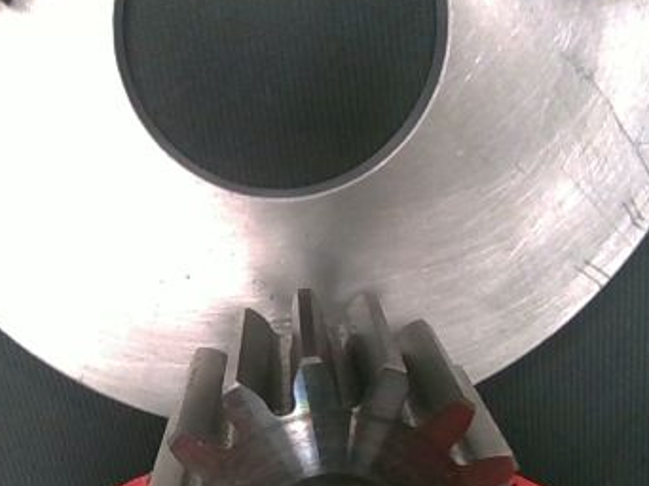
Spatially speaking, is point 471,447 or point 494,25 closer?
point 471,447

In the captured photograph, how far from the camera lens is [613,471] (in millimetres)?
146

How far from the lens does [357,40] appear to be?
11.9 centimetres

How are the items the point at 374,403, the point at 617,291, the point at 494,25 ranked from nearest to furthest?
the point at 374,403
the point at 494,25
the point at 617,291

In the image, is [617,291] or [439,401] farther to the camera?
[617,291]

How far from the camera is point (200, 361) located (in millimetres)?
98

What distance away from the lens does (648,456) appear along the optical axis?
0.478 feet

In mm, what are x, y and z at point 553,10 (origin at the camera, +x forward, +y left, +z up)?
(114, -34, 34)

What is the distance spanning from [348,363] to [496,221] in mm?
46

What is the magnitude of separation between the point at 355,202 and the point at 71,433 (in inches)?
2.77

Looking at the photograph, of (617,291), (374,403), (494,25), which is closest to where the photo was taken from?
(374,403)

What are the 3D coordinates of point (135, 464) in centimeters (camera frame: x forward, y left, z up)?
(13.7, 3.7, -4.3)

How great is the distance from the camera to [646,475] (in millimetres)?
147

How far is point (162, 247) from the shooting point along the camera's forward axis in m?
0.119

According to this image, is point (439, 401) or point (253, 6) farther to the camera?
point (253, 6)

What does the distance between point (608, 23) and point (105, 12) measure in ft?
0.247

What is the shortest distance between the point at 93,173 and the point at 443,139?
0.056 meters

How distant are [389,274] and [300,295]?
0.98 inches

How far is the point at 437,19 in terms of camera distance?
11.9 cm

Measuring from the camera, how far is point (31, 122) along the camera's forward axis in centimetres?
11.2

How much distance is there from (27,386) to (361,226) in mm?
69

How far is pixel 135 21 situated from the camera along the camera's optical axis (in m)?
0.115

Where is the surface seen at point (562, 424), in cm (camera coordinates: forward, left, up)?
(14.2, -4.6, -3.5)
